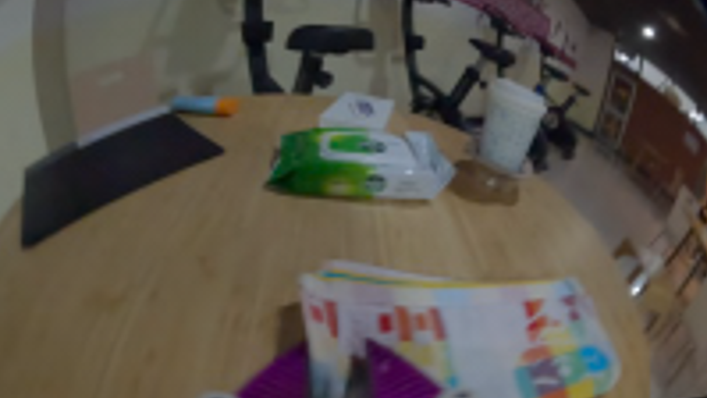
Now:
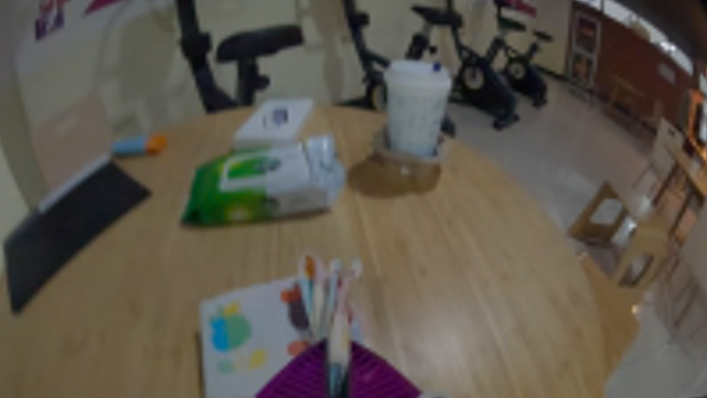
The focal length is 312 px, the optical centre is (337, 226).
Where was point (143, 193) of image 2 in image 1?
[214, 150]
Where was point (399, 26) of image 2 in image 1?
[448, 57]
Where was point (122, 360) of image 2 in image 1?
[182, 326]
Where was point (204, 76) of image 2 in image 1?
[258, 64]
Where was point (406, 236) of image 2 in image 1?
[502, 240]
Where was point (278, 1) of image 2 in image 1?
[339, 9]
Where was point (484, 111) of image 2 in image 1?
hidden
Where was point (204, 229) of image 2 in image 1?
[295, 196]
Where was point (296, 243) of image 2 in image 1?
[401, 227]
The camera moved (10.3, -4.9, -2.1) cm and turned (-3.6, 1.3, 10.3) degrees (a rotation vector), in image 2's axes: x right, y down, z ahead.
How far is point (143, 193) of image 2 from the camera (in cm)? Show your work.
Match in image 1: (214, 150)
Lens distortion: too large to triangulate
Depth ≈ 41.8 cm
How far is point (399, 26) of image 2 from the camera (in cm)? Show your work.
Match in image 1: (448, 57)
Lens distortion: too large to triangulate
Depth ≈ 242.3 cm
